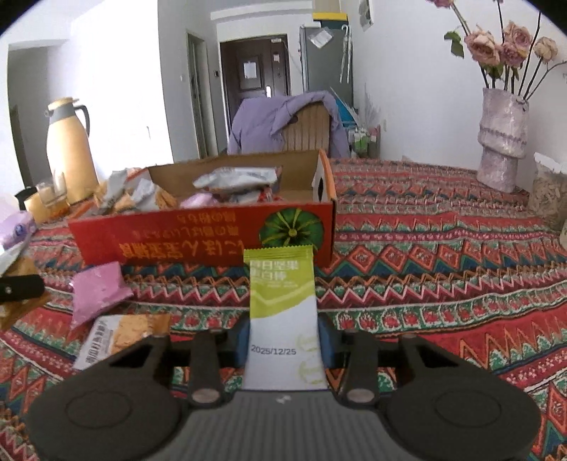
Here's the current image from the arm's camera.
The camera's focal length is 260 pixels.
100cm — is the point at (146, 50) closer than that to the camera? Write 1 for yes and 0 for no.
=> 0
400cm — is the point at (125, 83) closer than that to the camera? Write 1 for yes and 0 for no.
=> 1
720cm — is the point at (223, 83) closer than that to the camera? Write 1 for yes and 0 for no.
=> 1
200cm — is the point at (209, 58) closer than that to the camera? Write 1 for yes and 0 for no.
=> 0
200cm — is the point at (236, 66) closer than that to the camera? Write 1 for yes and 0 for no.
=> 0
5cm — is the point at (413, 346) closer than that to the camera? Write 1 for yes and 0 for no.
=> 0
